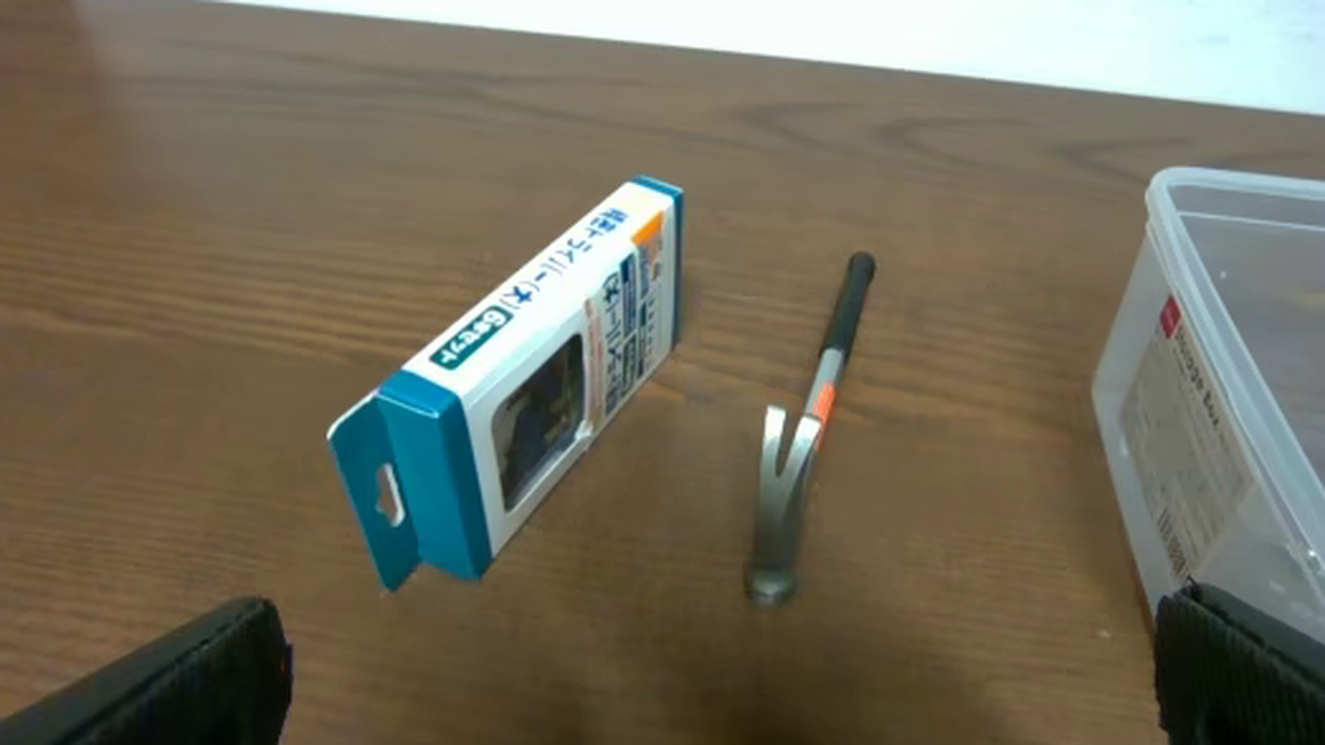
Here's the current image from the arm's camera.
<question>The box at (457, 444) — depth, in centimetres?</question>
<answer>It's 22.4 cm away.</answer>
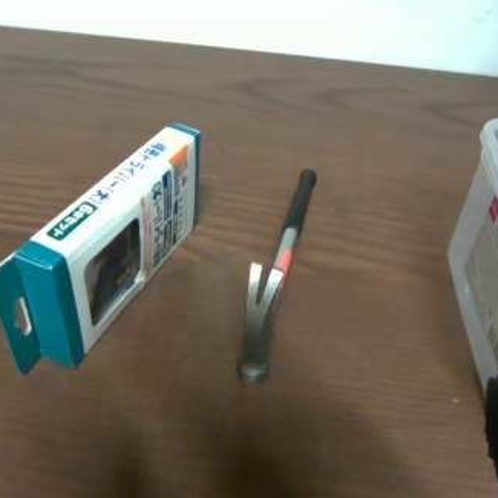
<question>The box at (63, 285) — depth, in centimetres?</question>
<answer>It's 22.4 cm away.</answer>
